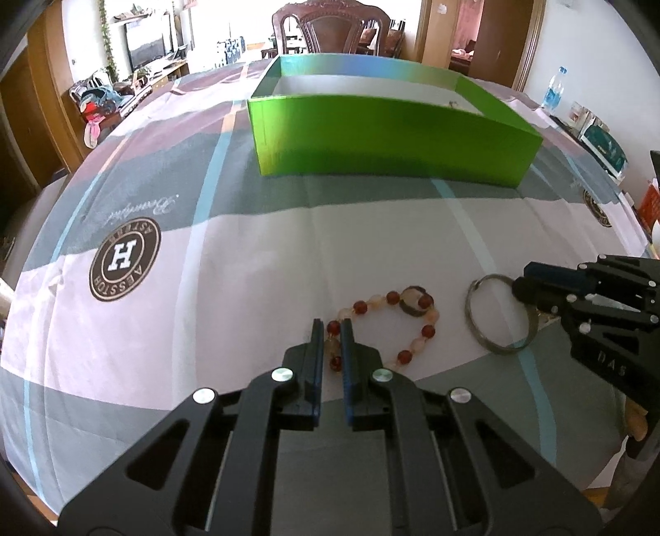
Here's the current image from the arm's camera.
Between the spot at pixel column 461, row 190 and the spot at pixel column 428, row 368, the one lying at greater depth is the spot at pixel column 461, row 190.
Measured from the camera, the spot at pixel column 316, row 351 is 94mm away.
In this image, the depth of the spot at pixel column 419, row 76 is roughly 284mm.
The scene depth at the spot at pixel column 372, row 133 is 174mm.
The camera is separated from the spot at pixel column 133, row 276 by 146mm.
Measured point to point, the spot at pixel column 461, row 190 and the spot at pixel column 316, row 351 are 199mm apart.
Relative to the camera, the spot at pixel column 142, row 297 sits at a depth of 137mm.
